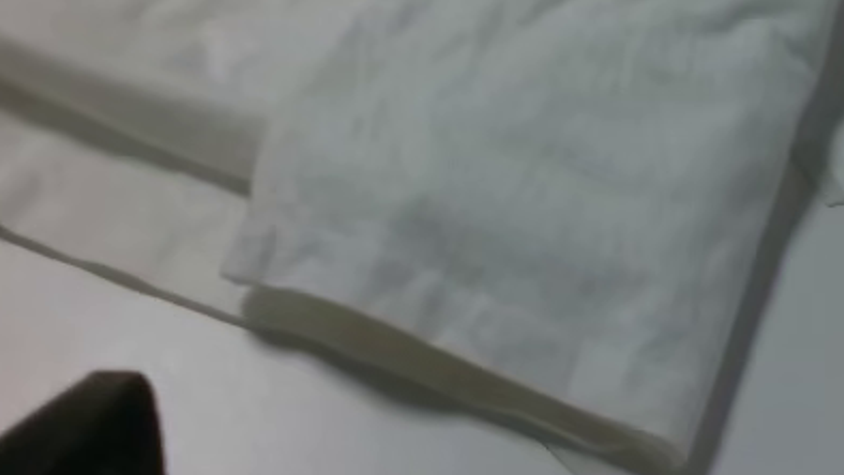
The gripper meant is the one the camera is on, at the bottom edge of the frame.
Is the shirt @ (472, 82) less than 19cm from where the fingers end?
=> No.
